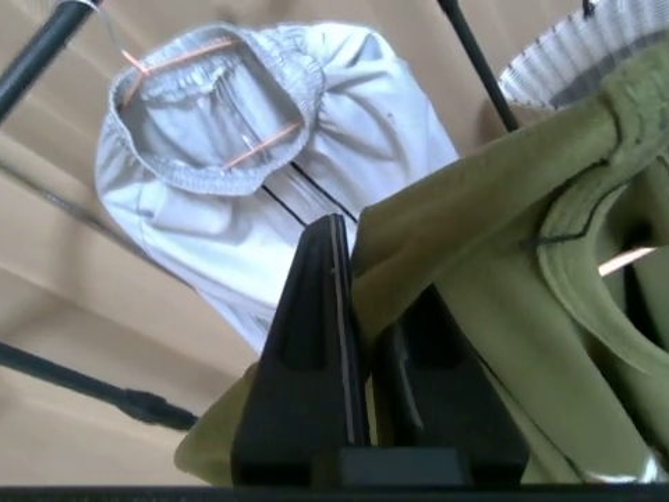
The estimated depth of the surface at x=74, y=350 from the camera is 723 millimeters.
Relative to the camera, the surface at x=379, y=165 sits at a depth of 538 millimeters.
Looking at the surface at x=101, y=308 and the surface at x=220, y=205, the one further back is the surface at x=101, y=308.
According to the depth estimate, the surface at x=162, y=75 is 491 millimeters from the camera.
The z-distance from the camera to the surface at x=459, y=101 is 1190 millimeters.
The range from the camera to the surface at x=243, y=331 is 845 millimeters.
